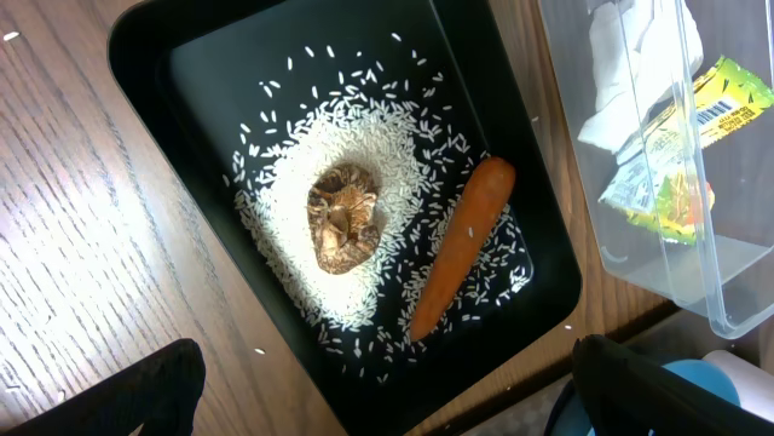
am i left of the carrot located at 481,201 yes
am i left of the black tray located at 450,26 yes
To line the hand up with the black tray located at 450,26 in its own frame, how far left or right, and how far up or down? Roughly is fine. 4 centimeters right, 7 centimeters up
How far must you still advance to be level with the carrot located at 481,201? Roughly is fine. approximately 16 centimeters
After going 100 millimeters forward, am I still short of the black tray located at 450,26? yes
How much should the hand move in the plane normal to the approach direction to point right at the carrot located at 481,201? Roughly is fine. 6 centimeters right, 3 centimeters down
